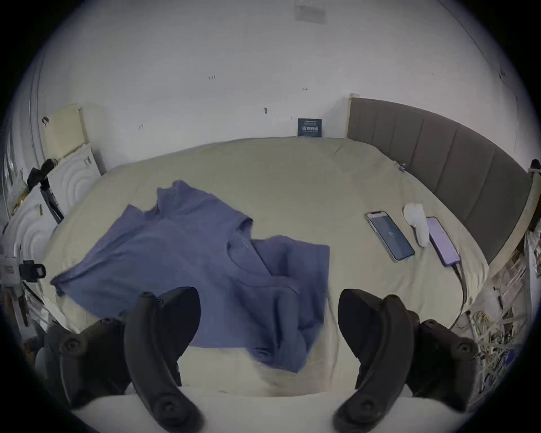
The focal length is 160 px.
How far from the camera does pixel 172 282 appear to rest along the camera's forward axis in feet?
0.757

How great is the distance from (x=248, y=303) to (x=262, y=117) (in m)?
1.099

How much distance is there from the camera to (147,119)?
81.6 cm

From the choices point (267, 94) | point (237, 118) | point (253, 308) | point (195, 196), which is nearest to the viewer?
point (253, 308)

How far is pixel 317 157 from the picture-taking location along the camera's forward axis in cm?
62.3

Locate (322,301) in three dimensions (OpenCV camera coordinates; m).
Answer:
(0.077, 0.126, 0.209)

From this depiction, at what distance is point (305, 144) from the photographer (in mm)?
795

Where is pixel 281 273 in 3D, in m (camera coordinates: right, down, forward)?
(0.018, 0.091, 0.247)

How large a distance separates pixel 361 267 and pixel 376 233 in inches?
4.03

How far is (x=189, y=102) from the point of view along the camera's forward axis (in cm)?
81.9

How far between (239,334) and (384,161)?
759mm

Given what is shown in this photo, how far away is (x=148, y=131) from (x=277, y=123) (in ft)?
3.268

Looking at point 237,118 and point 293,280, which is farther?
point 237,118

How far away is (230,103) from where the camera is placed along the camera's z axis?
87.4cm

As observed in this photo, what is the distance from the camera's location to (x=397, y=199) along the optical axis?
1.233 ft

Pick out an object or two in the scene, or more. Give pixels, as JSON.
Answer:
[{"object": "grey padded headboard", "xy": [439, 152]}]

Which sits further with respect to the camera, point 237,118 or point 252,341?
point 237,118

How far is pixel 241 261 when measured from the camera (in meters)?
0.266
